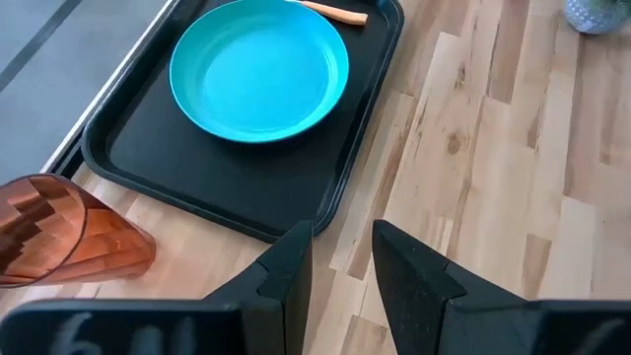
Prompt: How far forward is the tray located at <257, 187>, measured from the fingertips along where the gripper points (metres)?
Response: 0.30 m

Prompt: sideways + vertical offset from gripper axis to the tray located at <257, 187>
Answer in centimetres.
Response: 9 cm left and 10 cm down

